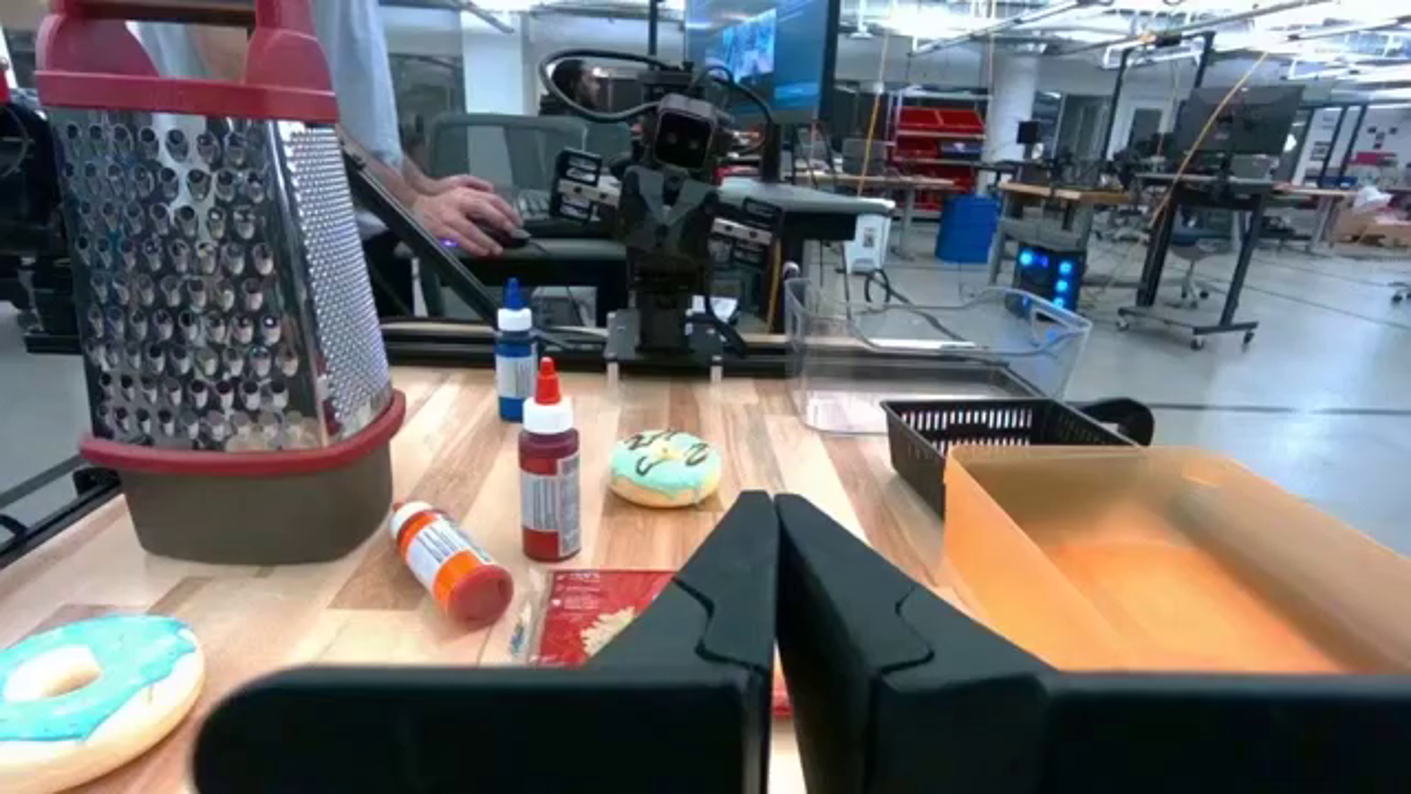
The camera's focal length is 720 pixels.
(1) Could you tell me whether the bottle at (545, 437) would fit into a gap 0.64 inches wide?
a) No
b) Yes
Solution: a
